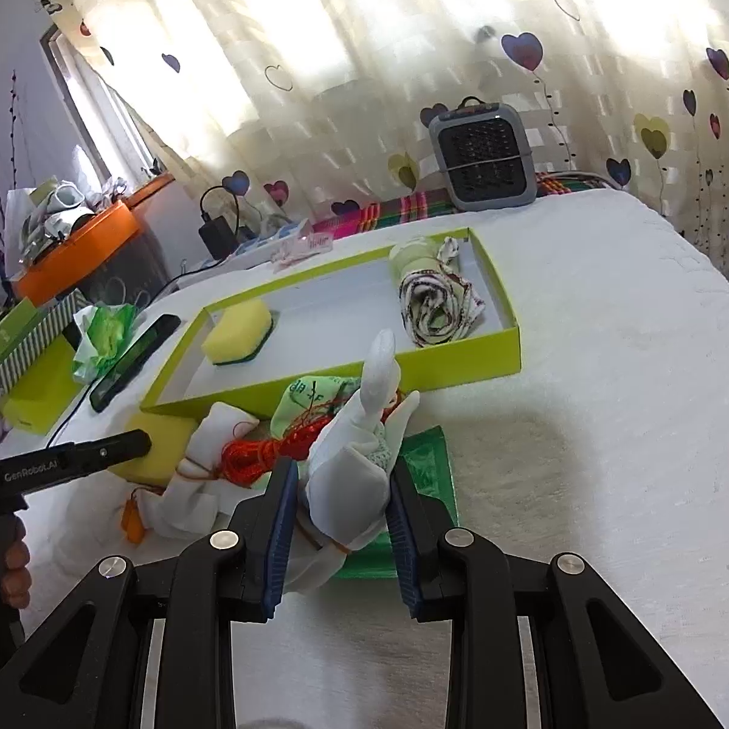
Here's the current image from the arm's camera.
- In standard pixel coordinates, does the yellow sponge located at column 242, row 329 have a smaller x-coordinate than the grey heater? Answer in JSON.
- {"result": "yes"}
- Turned upside down by a half turn, would the image show the grey heater in its left half? Answer in JSON.
- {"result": "yes"}
- Measuring sideways from the yellow sponge, which edge of the frame, left or right, could a ruler reach only in the longest distance? Answer in JSON.
- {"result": "right"}
